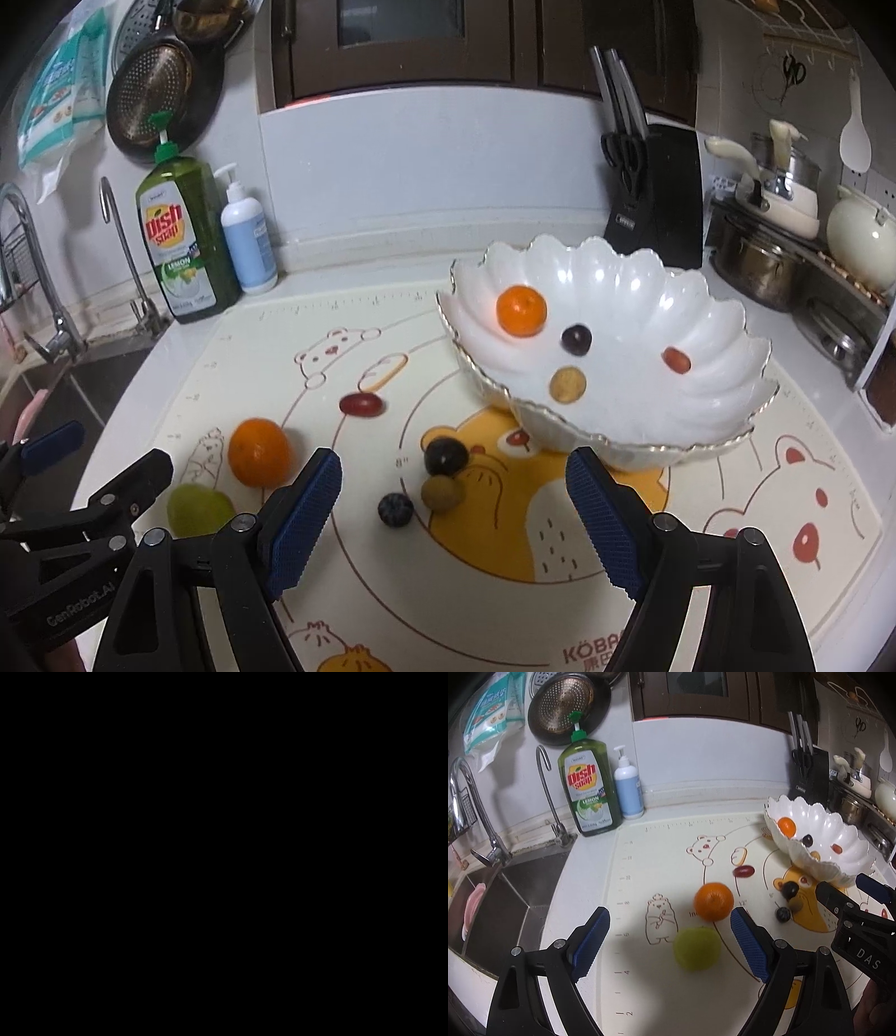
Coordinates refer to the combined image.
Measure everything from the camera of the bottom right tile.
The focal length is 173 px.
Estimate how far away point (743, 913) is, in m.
0.098
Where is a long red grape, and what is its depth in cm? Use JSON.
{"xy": [743, 871], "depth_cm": 24.7}
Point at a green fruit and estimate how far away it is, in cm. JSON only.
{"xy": [696, 948], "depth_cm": 14.0}
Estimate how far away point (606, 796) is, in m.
0.337
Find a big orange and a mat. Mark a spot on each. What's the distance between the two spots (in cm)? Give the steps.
Big orange: pixel (714, 901), depth ~ 18.6 cm
Mat: pixel (638, 980), depth ~ 15.4 cm
Offset in the image plane ~ 11.9 cm
Depth offset = 18.6 - 15.4 = 3.2 cm
Distance = sqrt(offset in the image plane**2 + depth offset**2) = sqrt(11.9**2 + 3.2**2) = 12.3 cm
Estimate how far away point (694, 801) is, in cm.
47.6
